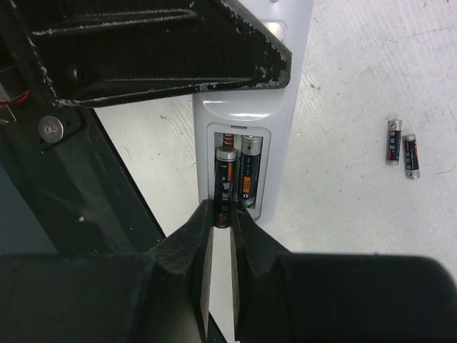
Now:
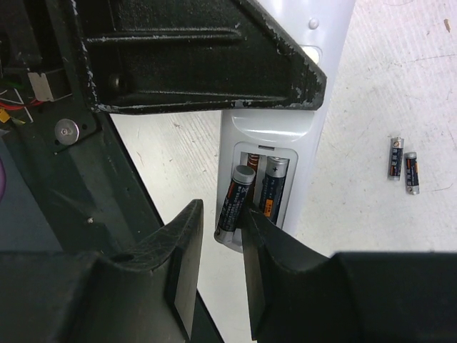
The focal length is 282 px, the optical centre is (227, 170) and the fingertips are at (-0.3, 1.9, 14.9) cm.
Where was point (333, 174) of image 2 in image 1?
[328, 160]
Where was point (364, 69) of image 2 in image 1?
[357, 48]
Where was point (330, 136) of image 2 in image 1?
[323, 121]
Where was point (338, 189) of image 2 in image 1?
[334, 176]
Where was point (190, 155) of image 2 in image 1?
[178, 148]
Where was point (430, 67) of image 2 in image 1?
[428, 42]
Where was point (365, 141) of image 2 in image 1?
[361, 125]
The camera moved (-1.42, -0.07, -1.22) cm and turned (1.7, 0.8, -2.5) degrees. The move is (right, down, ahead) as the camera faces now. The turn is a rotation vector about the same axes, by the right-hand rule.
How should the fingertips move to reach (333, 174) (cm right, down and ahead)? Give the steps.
In image 1: (328, 160)
Lens distortion: small
Without the rotation = (328, 160) rotated by (-1.7, -0.8, 2.5) degrees = (324, 173)
Shift in x = 324 - 333 = -9 px, too small to triangulate
Estimated depth: about 29.6 cm
Right of the camera = (x - centre x) * depth / focal length = (333 - 227) * 29.6 / 282 = 11.1 cm
Down from the camera = (y - centre y) * depth / focal length = (174 - 170) * 29.6 / 282 = 0.4 cm
Offset = (right, down, depth) - fingertips = (11.1, 0.4, 29.6) - (-0.3, 1.9, 14.9) = (11.4, -1.5, 14.7) cm
Between the fingers? no
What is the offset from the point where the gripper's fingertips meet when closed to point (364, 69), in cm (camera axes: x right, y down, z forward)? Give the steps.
In image 1: (357, 48)
Lens distortion: small
Without the rotation = (357, 48) rotated by (-1.7, -0.8, 2.5) degrees = (356, 64)
Shift in x = 356 - 364 = -8 px, too small to triangulate
Estimated depth: about 27.6 cm
Right of the camera: about 13.6 cm
Down from the camera: about -10.0 cm
Offset = (right, down, depth) - fingertips = (13.6, -10.0, 27.6) - (-0.3, 1.9, 14.9) = (13.9, -11.9, 12.7) cm
Between the fingers? no
